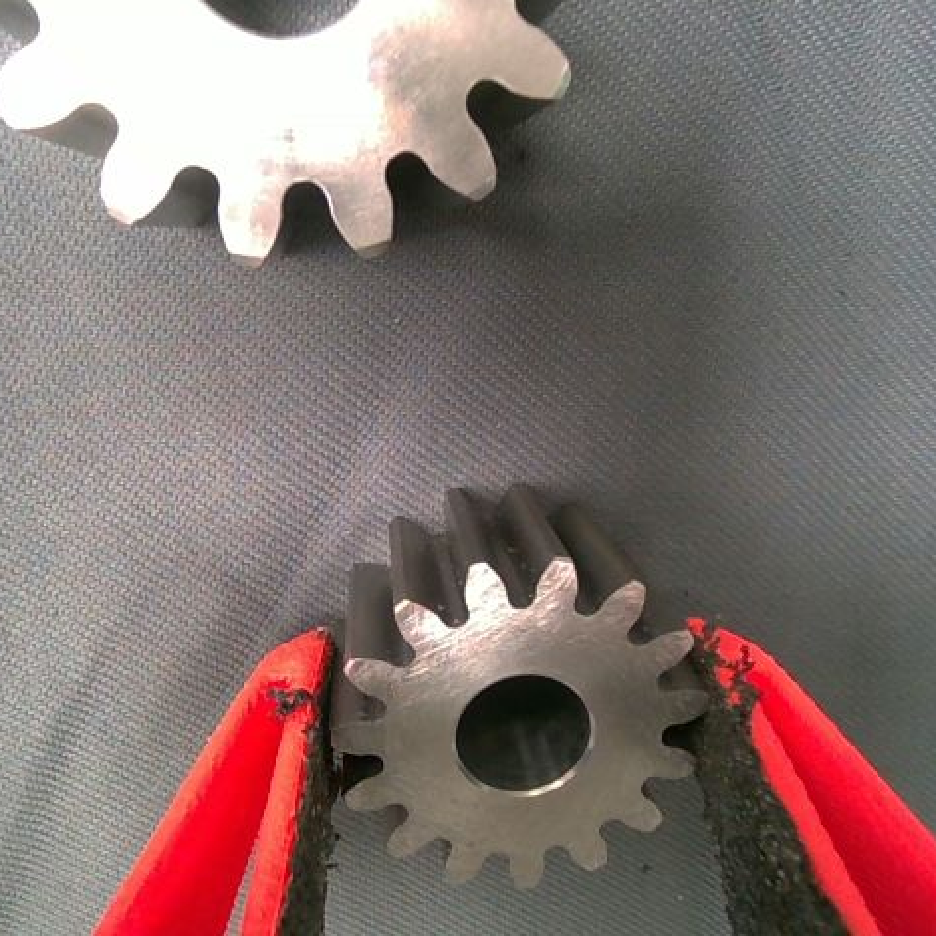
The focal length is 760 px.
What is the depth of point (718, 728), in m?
0.08
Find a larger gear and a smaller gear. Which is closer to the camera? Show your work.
Larger gear: pixel (286, 94), depth ≈ 6.0 cm
Smaller gear: pixel (514, 726), depth ≈ 8.8 cm
Comparison: 6.0 < 8.8
Closer: larger gear
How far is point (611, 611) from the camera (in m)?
0.08
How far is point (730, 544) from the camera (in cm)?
10.8
